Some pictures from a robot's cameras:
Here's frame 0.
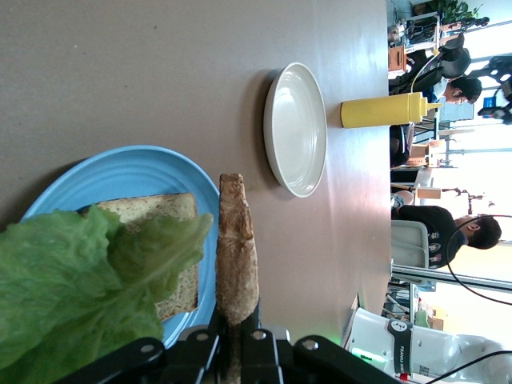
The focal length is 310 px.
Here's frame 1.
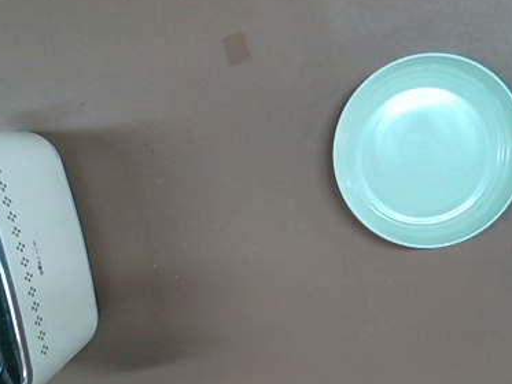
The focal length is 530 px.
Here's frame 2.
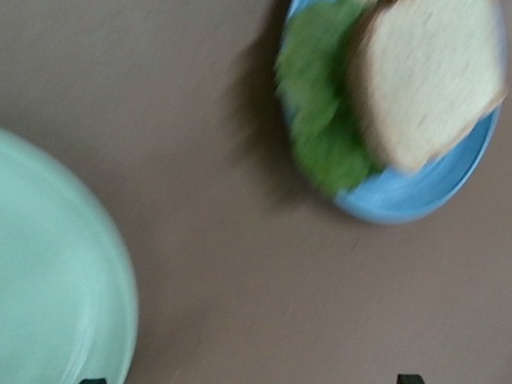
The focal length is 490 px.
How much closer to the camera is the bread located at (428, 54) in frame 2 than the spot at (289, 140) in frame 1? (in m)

0.304 m

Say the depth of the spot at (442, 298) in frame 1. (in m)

roughly 0.580 m

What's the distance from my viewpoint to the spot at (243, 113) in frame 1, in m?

roughly 0.576 m

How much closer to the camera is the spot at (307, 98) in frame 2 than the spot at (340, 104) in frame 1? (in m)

0.294 m

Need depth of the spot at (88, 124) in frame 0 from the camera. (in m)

roughly 0.225 m

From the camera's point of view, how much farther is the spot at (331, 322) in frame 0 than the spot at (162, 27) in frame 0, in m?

roughly 0.446 m

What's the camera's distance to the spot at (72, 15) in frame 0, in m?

roughly 0.214 m

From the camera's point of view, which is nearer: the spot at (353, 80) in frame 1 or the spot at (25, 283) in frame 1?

the spot at (25, 283) in frame 1

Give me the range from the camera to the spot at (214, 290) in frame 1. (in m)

roughly 0.593 m

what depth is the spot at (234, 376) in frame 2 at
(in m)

roughly 0.323 m

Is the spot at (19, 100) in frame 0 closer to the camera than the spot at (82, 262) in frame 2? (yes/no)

yes

